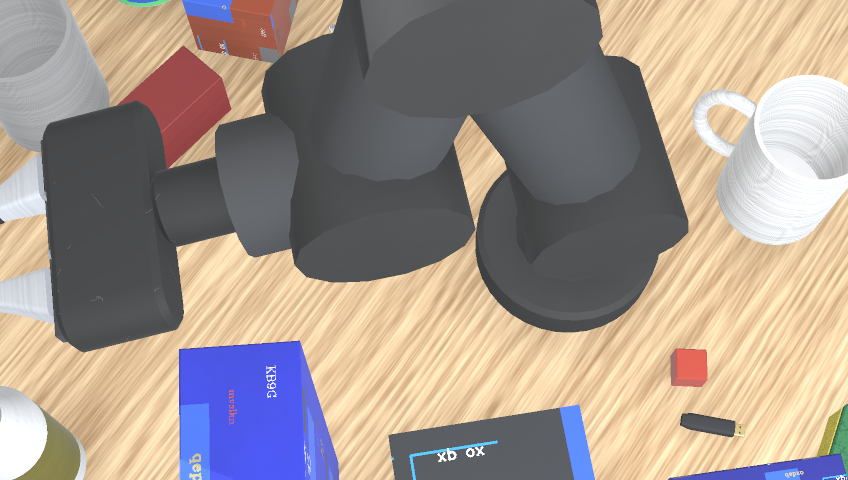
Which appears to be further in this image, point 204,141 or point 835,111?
point 204,141

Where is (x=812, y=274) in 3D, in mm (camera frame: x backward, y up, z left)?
(-846, -24, -266)

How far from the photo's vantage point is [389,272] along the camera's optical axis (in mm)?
662

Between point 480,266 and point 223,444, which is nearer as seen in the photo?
point 223,444

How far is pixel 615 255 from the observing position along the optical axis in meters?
0.726

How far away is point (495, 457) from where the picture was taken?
0.778 metres

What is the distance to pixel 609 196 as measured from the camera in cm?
67.4

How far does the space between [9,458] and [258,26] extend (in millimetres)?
340

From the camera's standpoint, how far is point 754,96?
89.6 centimetres

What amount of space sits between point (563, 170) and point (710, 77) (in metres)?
0.318

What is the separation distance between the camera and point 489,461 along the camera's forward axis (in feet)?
2.550

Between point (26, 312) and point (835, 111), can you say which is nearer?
point (26, 312)

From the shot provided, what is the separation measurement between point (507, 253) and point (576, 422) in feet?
0.389

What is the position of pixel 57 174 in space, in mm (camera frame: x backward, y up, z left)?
(-647, 34, 192)

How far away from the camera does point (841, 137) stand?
81.6cm

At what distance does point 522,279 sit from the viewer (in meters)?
0.807

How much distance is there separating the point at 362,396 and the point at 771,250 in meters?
0.299

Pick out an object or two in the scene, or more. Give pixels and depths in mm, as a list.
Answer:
- mug (796, 142): 861 mm
- block (688, 367): 801 mm
